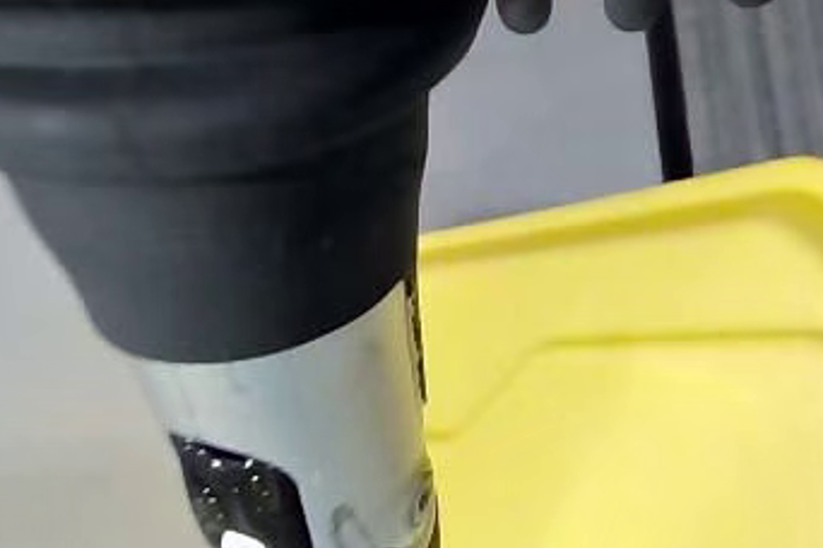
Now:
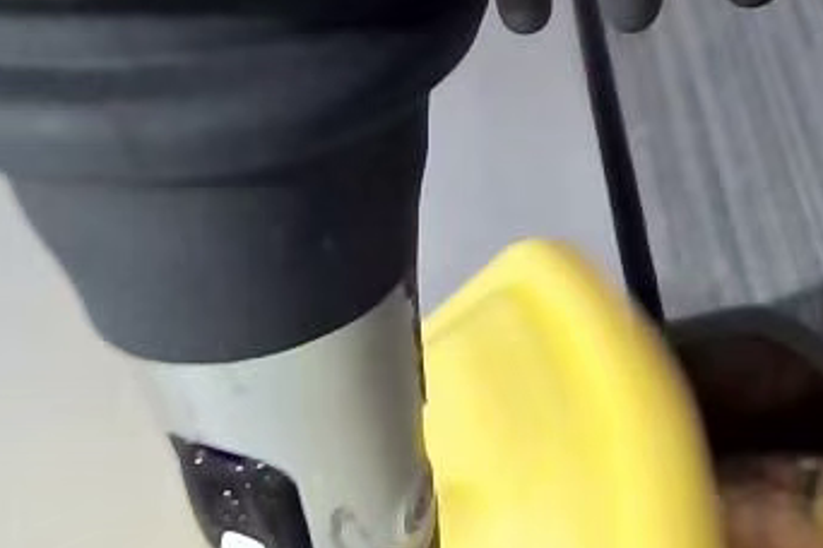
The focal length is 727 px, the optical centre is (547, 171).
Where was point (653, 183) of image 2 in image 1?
[698, 65]
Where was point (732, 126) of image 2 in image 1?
[787, 8]
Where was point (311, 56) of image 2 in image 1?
on the gripper
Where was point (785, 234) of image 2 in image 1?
out of view
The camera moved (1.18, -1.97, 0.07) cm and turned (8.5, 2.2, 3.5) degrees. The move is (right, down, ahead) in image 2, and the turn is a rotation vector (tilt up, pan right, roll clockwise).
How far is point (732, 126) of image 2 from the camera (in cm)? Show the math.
Match in image 1: (787, 8)
Lens distortion: small
Without the rotation = (787, 8) rotated by (-8.5, -2.2, -3.5) degrees = (745, 107)
Parallax in y = 107 - 126 = -19 px
Pixels from centre = 107 - 171 = -64 px
Depth = (focal length * move down - pixels from centre * move ahead) / parallax = (727 * (-1.97) - (-64) * 0.07) / (-19) = (-1432.19 - (-4.48)) / (-19) = -1427.71 / (-19) = 75.1 cm
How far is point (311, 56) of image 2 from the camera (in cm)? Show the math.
Match in image 1: it moves with the camera, so can't triangulate
Depth by eye: about 4.4 cm
